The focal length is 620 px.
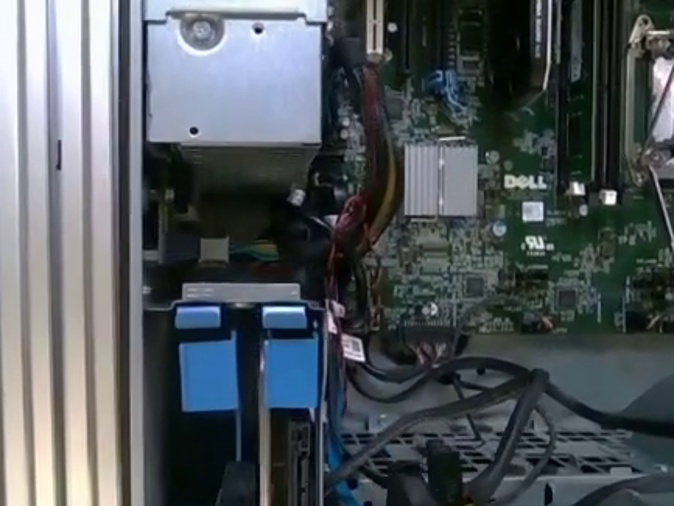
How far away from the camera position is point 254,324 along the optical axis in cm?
24.0

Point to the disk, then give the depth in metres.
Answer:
(291, 460), 0.235 metres

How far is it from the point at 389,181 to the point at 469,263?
0.102m

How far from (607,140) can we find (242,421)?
0.276m

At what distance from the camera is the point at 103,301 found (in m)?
0.365

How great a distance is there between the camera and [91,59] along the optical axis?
14.65 inches

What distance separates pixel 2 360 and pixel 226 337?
0.204 meters

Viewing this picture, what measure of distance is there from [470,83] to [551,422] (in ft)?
0.700

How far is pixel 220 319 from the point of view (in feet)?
0.737

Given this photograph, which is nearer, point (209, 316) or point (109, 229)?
point (209, 316)

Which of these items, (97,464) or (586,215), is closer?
(97,464)

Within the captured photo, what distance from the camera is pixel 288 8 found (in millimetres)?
226

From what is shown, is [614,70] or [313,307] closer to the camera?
[313,307]

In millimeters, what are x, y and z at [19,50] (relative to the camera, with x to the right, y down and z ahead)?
(-193, -124, 364)

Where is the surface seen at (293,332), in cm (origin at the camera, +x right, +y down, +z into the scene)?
(-1.7, 3.0, 23.3)

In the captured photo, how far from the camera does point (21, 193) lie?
0.359 metres

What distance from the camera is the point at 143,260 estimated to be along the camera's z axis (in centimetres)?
23.5

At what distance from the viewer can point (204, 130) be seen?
0.220m
